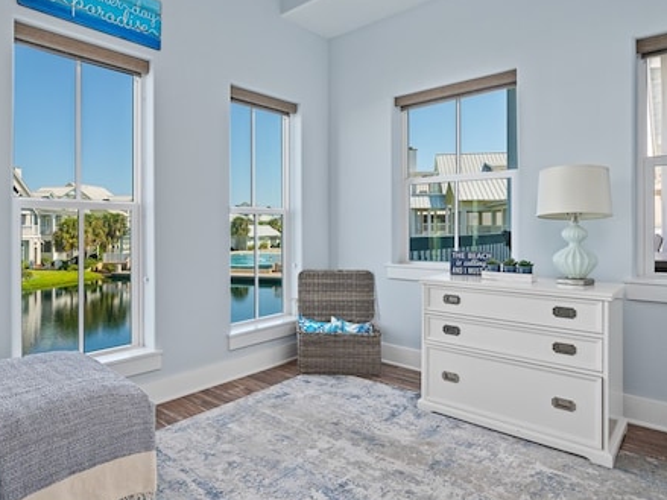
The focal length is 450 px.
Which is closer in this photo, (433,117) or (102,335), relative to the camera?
(102,335)

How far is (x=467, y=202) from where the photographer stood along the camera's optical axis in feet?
12.0

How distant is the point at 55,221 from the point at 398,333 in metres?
2.76

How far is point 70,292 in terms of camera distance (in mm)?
2664

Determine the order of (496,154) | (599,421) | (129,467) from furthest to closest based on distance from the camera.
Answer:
1. (496,154)
2. (599,421)
3. (129,467)

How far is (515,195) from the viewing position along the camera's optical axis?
3344mm

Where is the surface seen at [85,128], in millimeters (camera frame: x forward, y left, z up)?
(2661, 1550, 761)

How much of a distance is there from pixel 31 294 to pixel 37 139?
2.96ft

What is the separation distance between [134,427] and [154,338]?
1.49 metres

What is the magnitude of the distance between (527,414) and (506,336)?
424 millimetres

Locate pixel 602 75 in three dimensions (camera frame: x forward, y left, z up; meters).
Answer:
(2.92, -1.66, 1.10)

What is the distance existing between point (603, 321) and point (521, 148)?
4.53ft

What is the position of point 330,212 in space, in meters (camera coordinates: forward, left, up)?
(4.33, 0.04, 0.37)

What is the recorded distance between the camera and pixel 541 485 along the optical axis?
217cm

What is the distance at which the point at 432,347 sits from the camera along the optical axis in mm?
2980

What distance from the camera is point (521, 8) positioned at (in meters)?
3.20

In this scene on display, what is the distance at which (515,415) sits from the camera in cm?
268

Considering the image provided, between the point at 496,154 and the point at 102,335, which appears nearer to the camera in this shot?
the point at 102,335

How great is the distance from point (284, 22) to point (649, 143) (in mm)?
2842

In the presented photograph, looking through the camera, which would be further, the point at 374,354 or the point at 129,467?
the point at 374,354

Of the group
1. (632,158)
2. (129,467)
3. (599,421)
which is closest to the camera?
(129,467)

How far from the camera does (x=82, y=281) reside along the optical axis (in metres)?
2.71

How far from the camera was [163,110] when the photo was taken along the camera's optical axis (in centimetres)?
292
